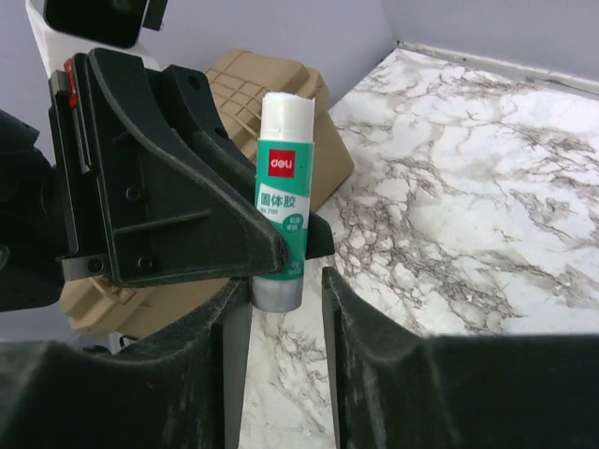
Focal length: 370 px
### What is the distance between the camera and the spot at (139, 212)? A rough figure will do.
16 centimetres

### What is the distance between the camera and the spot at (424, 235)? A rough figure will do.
49 centimetres

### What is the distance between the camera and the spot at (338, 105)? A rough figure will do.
74 centimetres

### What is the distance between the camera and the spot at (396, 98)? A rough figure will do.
66 centimetres

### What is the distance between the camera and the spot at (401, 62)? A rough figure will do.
71 centimetres

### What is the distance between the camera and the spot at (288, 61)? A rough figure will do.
47 centimetres

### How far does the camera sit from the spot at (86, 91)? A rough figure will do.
15 centimetres

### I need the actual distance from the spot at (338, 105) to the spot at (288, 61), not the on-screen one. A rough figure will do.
28 centimetres

